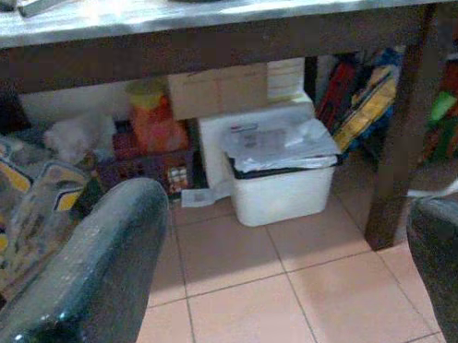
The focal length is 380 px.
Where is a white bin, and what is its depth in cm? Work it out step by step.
Position in the image: (275, 198)
Edge pixels: (232, 199), (328, 195)
Size in the image = √((328 − 232)² + (199 − 195)²) = 96 px
Real size ≈ 29.9 cm
Depth = focal length × real size / size in the image = 380 × 29.9 / 96 = 118.4 cm
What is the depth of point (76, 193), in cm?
104.8
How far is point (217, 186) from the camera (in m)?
1.276
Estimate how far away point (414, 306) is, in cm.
95.6
